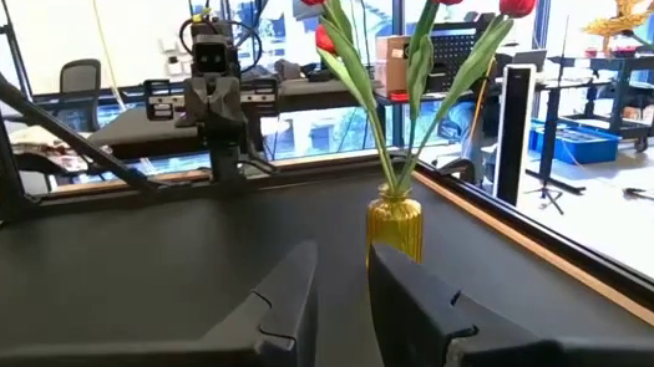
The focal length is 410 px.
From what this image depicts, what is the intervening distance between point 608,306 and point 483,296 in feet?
0.367

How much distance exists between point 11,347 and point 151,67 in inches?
125.06

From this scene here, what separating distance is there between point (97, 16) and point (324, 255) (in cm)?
326.1

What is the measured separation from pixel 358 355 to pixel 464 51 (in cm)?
237.5

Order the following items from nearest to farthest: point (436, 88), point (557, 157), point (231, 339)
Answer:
point (231, 339), point (436, 88), point (557, 157)

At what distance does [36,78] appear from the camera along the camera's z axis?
2916 millimetres

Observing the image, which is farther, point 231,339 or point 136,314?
point 136,314

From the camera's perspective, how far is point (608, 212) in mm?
2602

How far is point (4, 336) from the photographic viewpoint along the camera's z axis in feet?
1.209

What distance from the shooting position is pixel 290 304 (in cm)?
7.0

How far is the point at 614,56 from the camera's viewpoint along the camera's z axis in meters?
3.585

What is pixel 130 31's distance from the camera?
3033 mm

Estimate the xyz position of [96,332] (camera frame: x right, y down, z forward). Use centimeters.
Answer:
(-21.7, 14.0, 37.1)

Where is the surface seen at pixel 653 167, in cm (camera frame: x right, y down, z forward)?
(261.3, -12.8, 331.6)

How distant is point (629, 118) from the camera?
378.3 cm

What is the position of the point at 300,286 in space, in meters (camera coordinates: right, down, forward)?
(-0.005, 0.020, 0.077)

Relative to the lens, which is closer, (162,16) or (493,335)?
(493,335)

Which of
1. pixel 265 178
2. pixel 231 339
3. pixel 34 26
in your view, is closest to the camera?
pixel 231 339

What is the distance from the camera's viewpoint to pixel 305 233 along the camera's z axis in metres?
0.555

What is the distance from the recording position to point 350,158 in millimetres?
827

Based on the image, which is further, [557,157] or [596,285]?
[557,157]

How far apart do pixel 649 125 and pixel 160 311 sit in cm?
454.0

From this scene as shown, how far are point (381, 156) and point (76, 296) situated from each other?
1.190ft
